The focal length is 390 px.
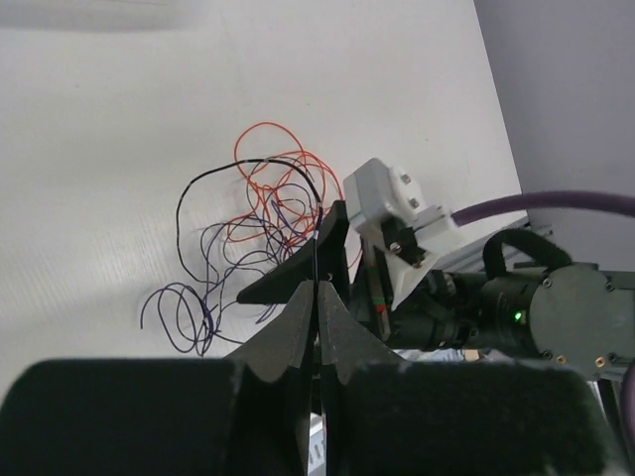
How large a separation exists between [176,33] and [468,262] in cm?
53.0

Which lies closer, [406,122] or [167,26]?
[167,26]

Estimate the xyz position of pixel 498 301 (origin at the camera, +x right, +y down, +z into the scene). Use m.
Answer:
(0.114, 0.031, 0.228)

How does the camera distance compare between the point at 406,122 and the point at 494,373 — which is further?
the point at 406,122

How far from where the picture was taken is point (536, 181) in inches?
30.10

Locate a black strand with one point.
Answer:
(214, 178)

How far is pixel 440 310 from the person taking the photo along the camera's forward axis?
255 millimetres

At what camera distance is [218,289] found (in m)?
0.425

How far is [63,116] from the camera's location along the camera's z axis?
366mm

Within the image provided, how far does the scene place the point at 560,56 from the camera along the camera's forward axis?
0.668 metres

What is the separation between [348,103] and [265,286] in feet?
1.091

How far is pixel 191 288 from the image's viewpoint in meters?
0.412

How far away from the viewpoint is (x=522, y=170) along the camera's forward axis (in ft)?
2.553

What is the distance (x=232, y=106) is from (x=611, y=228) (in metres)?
0.688

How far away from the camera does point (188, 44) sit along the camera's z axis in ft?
1.410

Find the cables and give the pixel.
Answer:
(263,214)

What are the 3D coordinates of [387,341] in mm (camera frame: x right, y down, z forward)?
(51, 59, 246)

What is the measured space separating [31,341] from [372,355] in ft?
1.225
